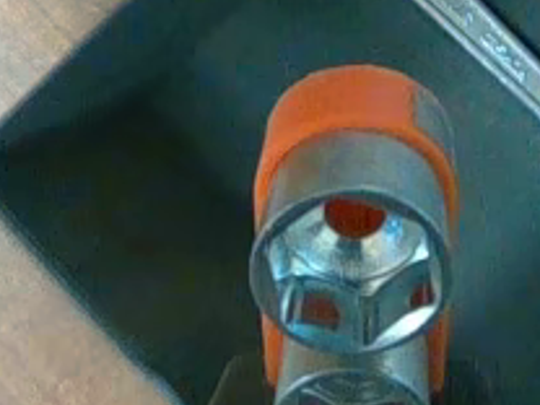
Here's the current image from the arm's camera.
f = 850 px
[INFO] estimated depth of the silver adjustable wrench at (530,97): 28.8 centimeters
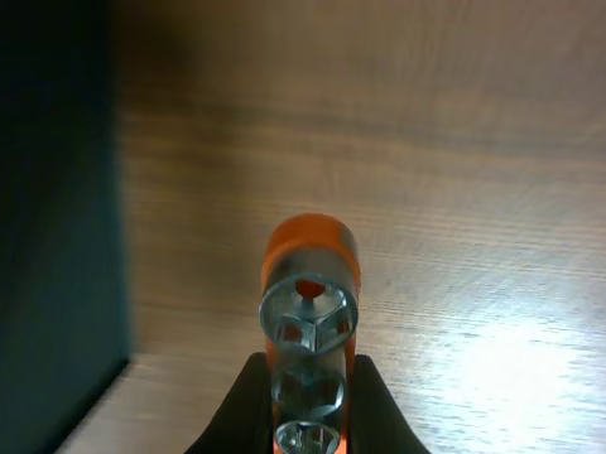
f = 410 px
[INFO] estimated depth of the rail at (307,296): 7.4 centimeters
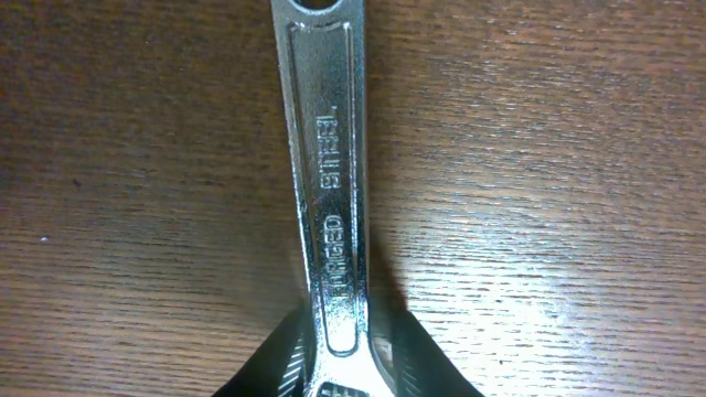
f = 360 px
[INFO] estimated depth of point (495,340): 9.9 centimeters
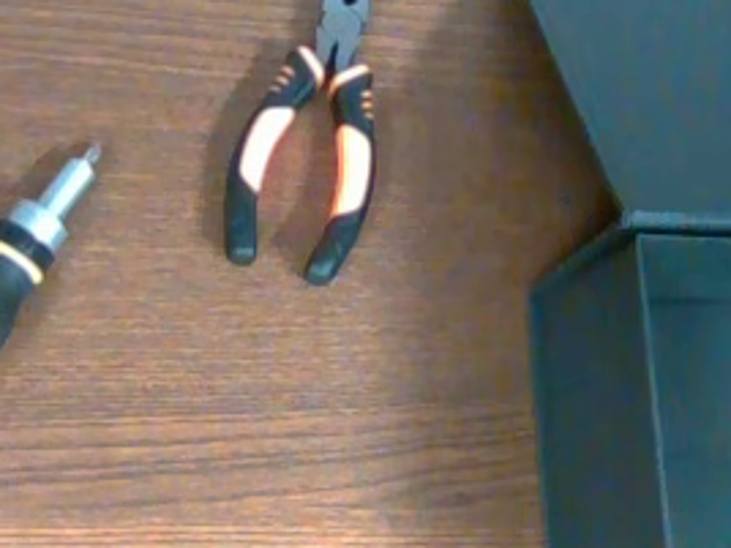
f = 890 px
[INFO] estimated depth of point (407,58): 37.4 centimeters
